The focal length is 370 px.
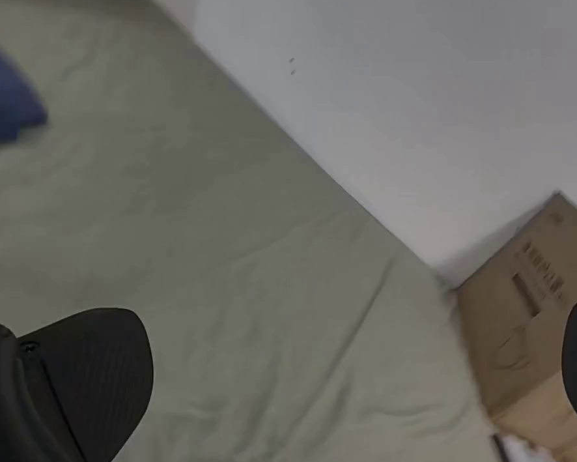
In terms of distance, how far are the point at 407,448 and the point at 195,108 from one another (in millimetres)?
774

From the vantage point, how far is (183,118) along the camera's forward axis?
2.425ft

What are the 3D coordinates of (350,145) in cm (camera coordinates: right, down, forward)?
(19.2, -26.6, 113.1)

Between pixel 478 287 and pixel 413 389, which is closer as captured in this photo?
pixel 413 389

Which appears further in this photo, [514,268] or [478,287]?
[478,287]

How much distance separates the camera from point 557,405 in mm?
641

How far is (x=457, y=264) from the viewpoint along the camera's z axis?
119.0 cm

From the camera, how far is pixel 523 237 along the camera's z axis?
3.434 ft

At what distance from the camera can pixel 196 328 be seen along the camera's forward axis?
1.409 feet

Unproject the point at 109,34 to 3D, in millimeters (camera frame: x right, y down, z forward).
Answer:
(-437, -420, 723)

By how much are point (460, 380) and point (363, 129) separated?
76.8 centimetres

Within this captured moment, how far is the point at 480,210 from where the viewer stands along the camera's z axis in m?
1.10

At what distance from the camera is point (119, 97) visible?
2.007ft

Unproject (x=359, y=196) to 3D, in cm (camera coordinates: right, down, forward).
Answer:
(22.8, -10.9, 118.8)

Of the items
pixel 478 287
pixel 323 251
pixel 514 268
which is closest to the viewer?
pixel 323 251

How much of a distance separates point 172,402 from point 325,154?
0.95 metres

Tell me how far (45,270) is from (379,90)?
1.00 m

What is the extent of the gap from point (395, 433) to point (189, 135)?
632mm

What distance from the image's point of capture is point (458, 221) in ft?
3.71

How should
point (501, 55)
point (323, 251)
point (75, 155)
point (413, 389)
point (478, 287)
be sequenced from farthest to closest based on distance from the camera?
1. point (478, 287)
2. point (501, 55)
3. point (323, 251)
4. point (413, 389)
5. point (75, 155)

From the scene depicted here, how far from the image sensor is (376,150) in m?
1.11

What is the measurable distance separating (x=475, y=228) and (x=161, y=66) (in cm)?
105.7
